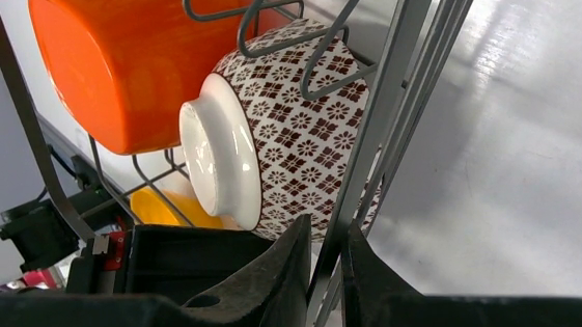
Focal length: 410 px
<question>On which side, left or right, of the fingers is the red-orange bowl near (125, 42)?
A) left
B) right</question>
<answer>A)</answer>
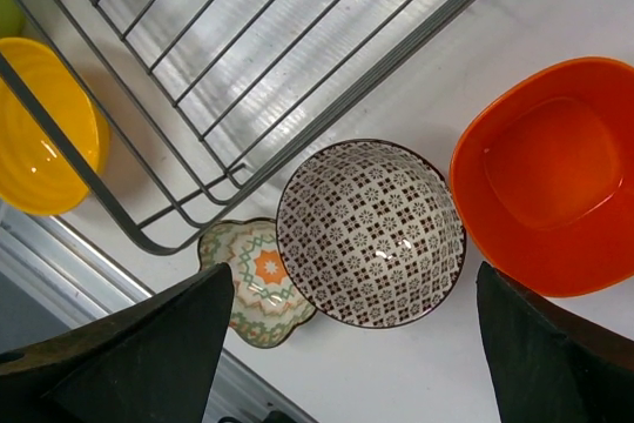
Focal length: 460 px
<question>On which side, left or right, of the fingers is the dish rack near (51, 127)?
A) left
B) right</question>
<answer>A)</answer>
